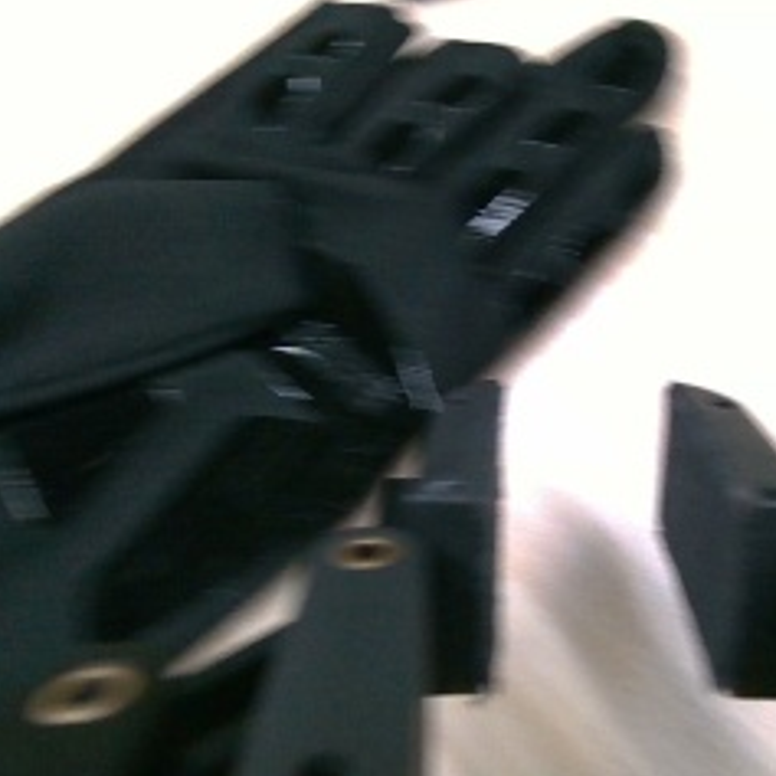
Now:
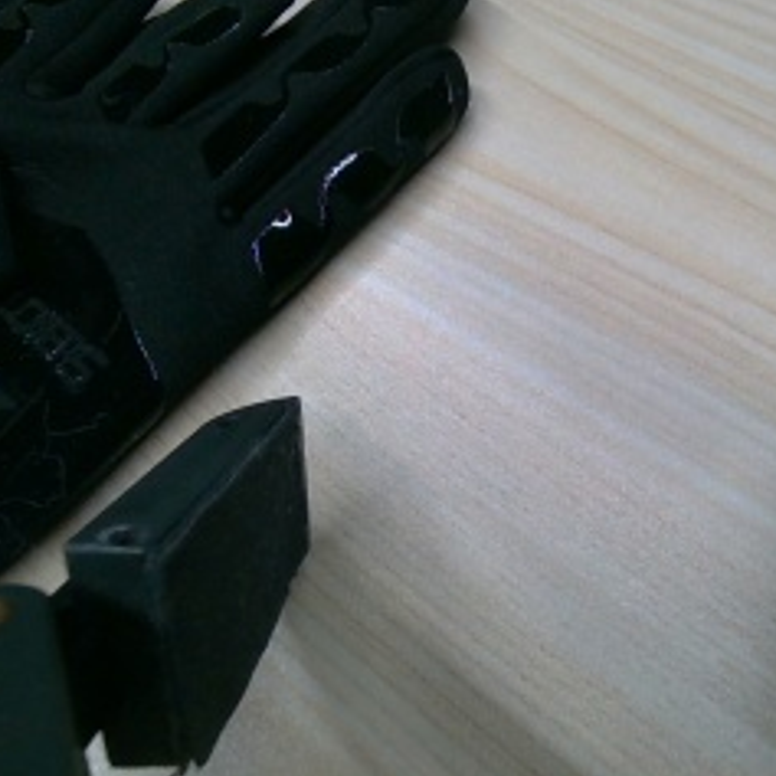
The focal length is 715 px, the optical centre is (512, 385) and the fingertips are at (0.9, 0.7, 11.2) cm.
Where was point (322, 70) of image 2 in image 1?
[551, 142]
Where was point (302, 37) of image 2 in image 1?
[534, 109]
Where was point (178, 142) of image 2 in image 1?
[432, 195]
